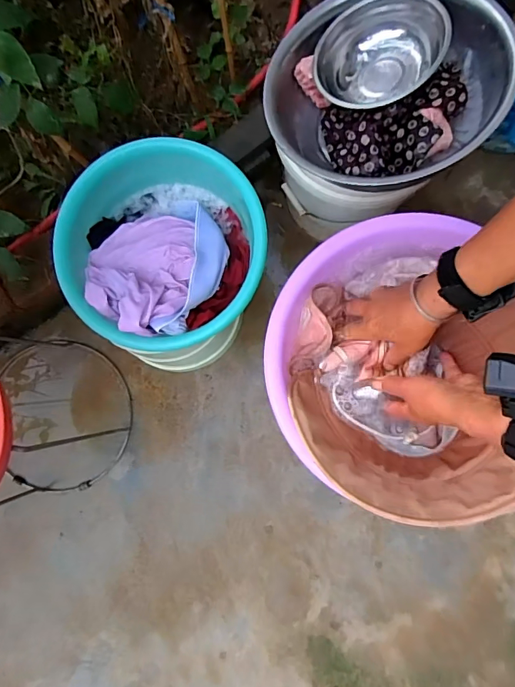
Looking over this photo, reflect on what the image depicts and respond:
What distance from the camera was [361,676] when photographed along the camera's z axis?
0.953 m

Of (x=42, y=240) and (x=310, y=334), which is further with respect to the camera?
(x=42, y=240)

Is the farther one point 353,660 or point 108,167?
point 353,660

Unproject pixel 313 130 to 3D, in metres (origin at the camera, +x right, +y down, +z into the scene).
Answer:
(0.097, -0.373, 0.785)

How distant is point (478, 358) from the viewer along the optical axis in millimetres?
531

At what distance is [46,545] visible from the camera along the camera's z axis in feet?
3.351

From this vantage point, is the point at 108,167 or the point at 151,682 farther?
the point at 151,682

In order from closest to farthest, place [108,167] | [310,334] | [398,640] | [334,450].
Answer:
[334,450]
[310,334]
[108,167]
[398,640]

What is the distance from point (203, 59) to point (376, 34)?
0.461 meters

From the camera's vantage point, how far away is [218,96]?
1046 mm

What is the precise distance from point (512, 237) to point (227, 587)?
37.03 inches

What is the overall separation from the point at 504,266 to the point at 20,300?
3.080ft

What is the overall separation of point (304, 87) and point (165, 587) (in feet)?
3.438

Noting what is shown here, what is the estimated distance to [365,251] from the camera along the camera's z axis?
1.847 ft

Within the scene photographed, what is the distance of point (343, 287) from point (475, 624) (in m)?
0.862

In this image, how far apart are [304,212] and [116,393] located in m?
0.590

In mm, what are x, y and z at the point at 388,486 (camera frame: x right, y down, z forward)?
(138, 151, 475)

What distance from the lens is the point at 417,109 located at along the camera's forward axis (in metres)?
0.684

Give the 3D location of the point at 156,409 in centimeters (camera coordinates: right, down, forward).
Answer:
(-24.0, 15.5, 106.1)

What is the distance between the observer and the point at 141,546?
3.307 ft

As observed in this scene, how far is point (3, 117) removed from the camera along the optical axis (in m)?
0.722

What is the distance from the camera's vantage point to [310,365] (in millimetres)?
547

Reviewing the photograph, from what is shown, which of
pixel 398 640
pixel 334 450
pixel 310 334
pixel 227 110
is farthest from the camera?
pixel 227 110
